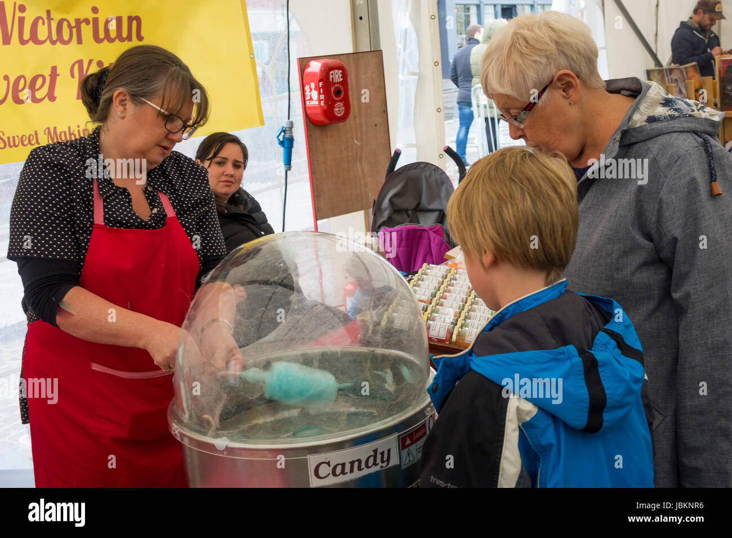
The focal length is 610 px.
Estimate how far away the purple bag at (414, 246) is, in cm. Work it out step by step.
Edge pixels: (378, 247), (449, 247)
Actual size ≈ 37.1 cm
Apparent size = 449 - 378 = 71 px
Depth = focal length × actual size / apparent size = 610 × 37.1 / 71 = 318.7 cm
